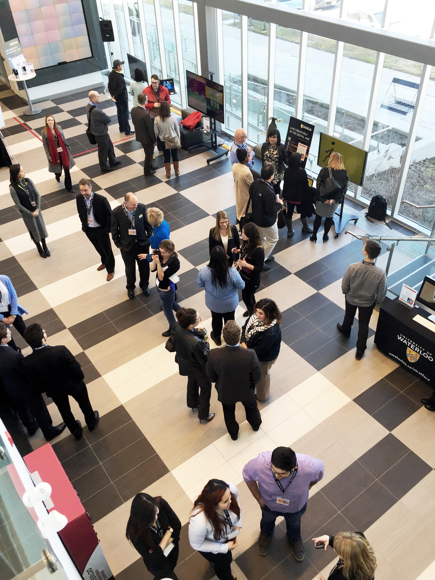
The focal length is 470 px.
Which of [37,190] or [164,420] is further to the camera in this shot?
[37,190]

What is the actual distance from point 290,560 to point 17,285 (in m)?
5.37

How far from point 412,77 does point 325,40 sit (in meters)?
1.75

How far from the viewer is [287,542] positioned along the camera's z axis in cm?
396

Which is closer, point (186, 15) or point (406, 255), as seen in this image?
point (406, 255)

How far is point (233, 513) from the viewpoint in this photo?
10.0ft

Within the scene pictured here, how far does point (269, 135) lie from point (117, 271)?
325 cm

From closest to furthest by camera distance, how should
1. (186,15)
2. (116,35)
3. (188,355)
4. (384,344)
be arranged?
(188,355), (384,344), (186,15), (116,35)

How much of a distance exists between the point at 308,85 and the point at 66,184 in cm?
495

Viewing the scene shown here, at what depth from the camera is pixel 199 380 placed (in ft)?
14.8

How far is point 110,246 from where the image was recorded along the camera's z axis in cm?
673

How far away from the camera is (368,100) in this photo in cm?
746

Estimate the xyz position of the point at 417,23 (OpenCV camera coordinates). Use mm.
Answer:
(2640, -3514, 6152)

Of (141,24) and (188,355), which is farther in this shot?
(141,24)

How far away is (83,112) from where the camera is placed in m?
12.3

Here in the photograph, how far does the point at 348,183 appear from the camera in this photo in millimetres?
7289

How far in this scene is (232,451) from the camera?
4.66 meters

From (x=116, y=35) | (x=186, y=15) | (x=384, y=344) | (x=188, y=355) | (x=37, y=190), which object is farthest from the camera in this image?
(x=116, y=35)

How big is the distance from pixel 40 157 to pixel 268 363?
8.36 meters

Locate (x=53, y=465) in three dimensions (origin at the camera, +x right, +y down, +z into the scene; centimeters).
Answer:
(-123, 132, 351)

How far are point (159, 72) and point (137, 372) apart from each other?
982cm

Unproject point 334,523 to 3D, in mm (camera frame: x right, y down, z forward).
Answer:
(1027, 2043, 4082)

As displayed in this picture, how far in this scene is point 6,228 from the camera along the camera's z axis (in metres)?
8.48
